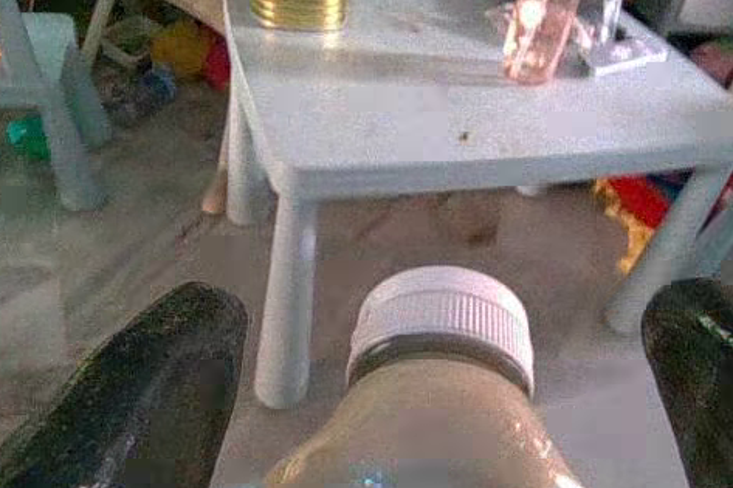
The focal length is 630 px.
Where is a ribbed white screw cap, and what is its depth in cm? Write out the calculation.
Location: (454, 301)
Opposite edges: (358, 319), (529, 333)
Size in pixels = sqrt((529 - 358)^2 + (333 - 319)^2) = 172 px
Physical size ≈ 3.8 cm
Distance = focal length * physical size / size in pixels = 630 * 3.8 / 172 = 13.9 cm
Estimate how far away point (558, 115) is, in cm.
83.5
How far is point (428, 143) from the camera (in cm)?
74.7
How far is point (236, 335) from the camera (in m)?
0.099
